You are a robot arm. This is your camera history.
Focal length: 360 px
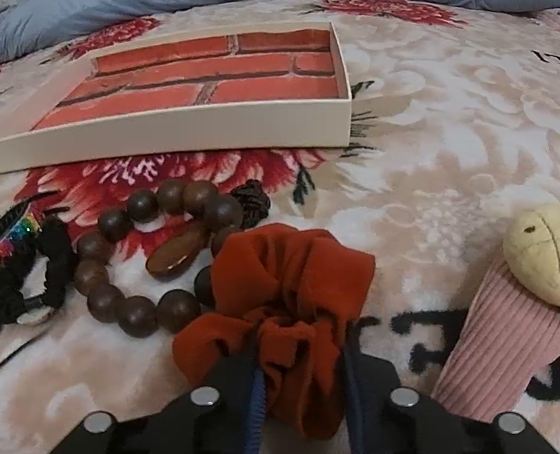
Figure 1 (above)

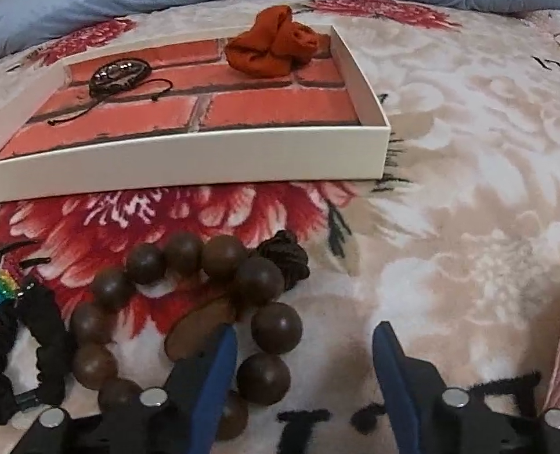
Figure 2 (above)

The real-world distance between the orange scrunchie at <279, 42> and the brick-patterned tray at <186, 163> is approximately 16.4 cm.
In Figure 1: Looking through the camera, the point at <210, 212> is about 17.0 cm away.
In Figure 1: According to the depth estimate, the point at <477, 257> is 15.4 cm from the camera.
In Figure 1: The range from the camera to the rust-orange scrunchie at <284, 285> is 11.4 cm.
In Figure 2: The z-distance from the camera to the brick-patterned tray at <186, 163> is 18.9 cm.
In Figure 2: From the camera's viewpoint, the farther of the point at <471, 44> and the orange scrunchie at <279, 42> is the point at <471, 44>.
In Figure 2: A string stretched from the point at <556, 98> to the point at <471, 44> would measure 16.3 cm.
